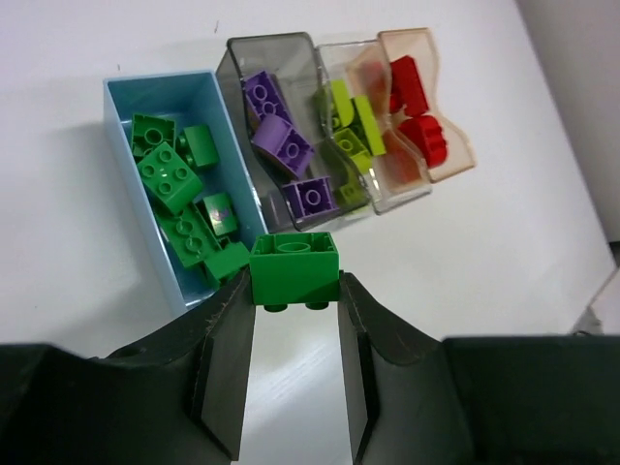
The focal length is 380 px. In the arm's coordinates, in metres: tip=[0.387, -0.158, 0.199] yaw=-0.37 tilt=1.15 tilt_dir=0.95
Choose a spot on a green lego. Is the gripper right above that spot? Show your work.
Green lego: pixel (167, 174)
Where the gripper would land: (296, 280)
Error right in the image ≈ -0.035 m
Error up in the image ≈ 0.085 m
Image right, in the arm's axes = (cos(yaw), sin(yaw)) = (cos(-0.37), sin(-0.37)) = (0.932, -0.362)
Image up, in the arm's axes = (-sin(yaw), cos(yaw)) = (0.362, 0.932)
Move = error right × image right + error up × image up = -0.035 × (0.932, -0.362) + 0.085 × (0.362, 0.932) = (-0.002, 0.092) m
Goal = tip + move = (0.387, -0.158) + (-0.002, 0.092) = (0.385, -0.066) m
Distance to move = √((-0.002)² + 0.092²) = 0.092 m
Lined up (within 0.02 m)? 0.092 ≥ 0.02, so no
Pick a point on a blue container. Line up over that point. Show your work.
Blue container: pixel (184, 97)
Where the gripper would land: (296, 280)
Error right in the image ≈ -0.027 m
Error up in the image ≈ 0.155 m
Image right, in the arm's axes = (cos(yaw), sin(yaw)) = (cos(-0.37), sin(-0.37)) = (0.932, -0.362)
Image up, in the arm's axes = (-sin(yaw), cos(yaw)) = (0.362, 0.932)
Move = error right × image right + error up × image up = -0.027 × (0.932, -0.362) + 0.155 × (0.362, 0.932) = (0.031, 0.154) m
Goal = tip + move = (0.387, -0.158) + (0.031, 0.154) = (0.418, -0.004) m
Distance to move = √(0.031² + 0.154²) = 0.157 m
Lined up before the move (within 0.02 m)? 0.157 ≥ 0.02, so no
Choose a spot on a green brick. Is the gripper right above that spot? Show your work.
Green brick: pixel (195, 144)
Where the gripper would land: (296, 280)
Error right in the image ≈ -0.016 m
Error up in the image ≈ 0.117 m
Image right, in the arm's axes = (cos(yaw), sin(yaw)) = (cos(-0.37), sin(-0.37)) = (0.932, -0.362)
Image up, in the arm's axes = (-sin(yaw), cos(yaw)) = (0.362, 0.932)
Move = error right × image right + error up × image up = -0.016 × (0.932, -0.362) + 0.117 × (0.362, 0.932) = (0.027, 0.115) m
Goal = tip + move = (0.387, -0.158) + (0.027, 0.115) = (0.414, -0.043) m
Distance to move = √(0.027² + 0.115²) = 0.118 m
Lined up (within 0.02 m)? 0.118 ≥ 0.02, so no
